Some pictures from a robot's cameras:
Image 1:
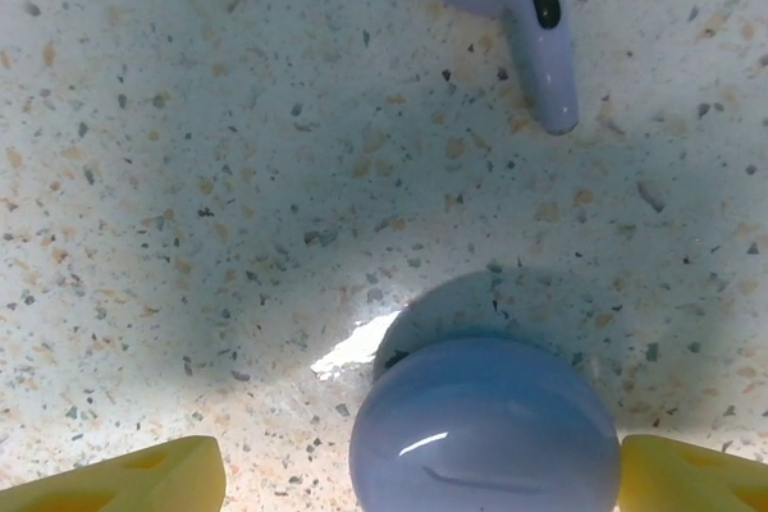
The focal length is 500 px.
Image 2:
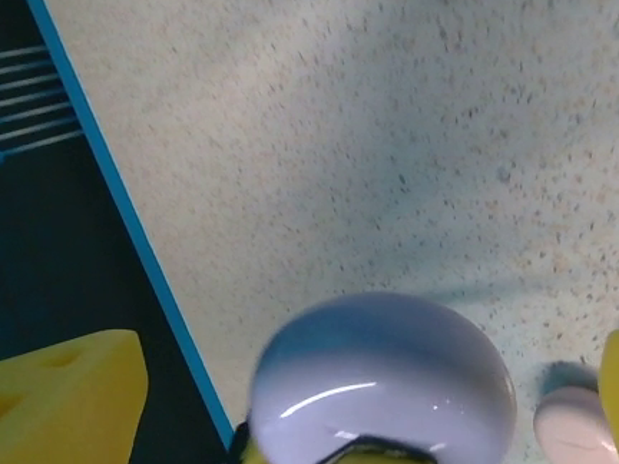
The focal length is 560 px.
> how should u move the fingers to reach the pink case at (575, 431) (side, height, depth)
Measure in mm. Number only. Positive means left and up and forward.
[-94, -153, +101]
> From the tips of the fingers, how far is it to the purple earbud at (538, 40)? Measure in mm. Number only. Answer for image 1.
73
